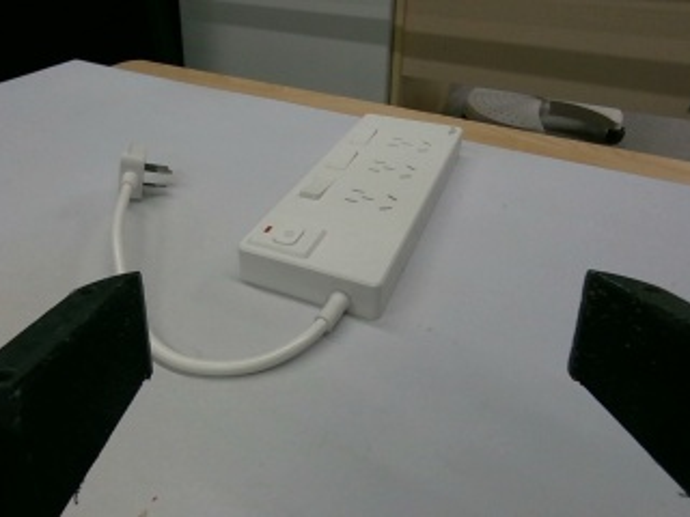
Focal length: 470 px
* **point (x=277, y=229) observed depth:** 10.7 in
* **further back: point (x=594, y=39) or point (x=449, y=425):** point (x=594, y=39)
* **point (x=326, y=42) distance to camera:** 62.0 in
